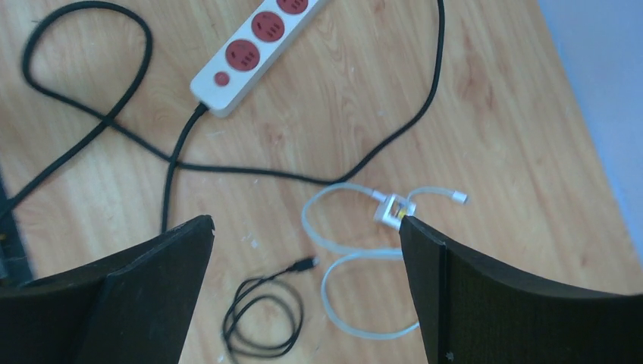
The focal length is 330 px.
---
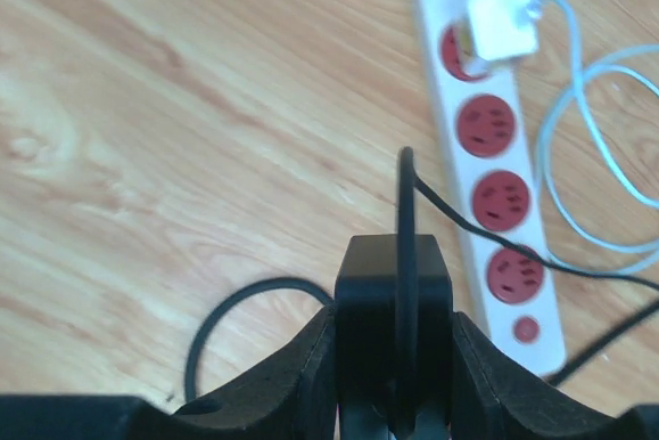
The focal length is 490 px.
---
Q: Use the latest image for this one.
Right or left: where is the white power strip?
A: right
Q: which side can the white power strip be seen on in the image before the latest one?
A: left
